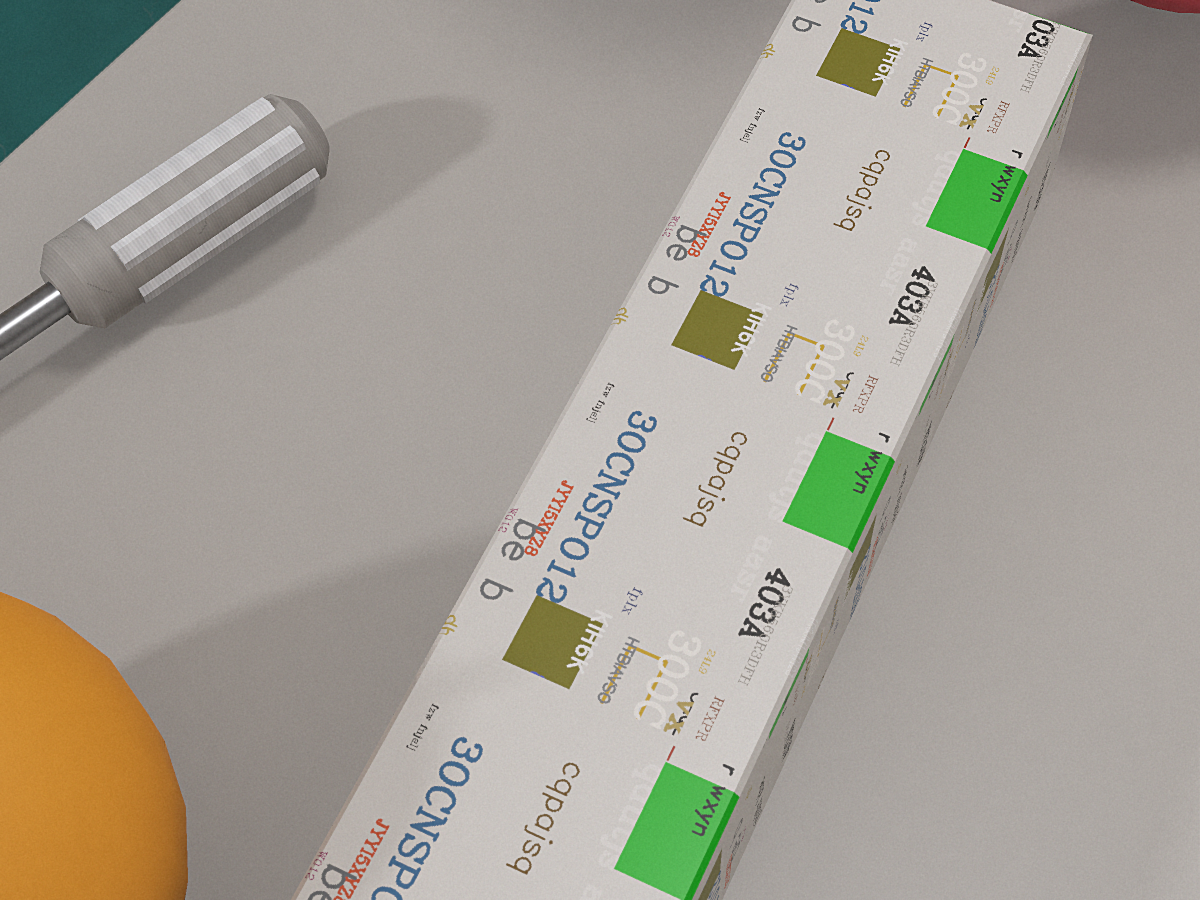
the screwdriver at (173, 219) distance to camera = 32.0 cm
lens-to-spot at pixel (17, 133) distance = 137.1 cm
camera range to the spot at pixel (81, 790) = 23.3 cm
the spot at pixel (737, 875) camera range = 28.4 cm
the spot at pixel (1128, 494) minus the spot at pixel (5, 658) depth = 7.3 cm
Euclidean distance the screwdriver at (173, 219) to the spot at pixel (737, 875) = 13.4 cm
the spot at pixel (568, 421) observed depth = 27.5 cm
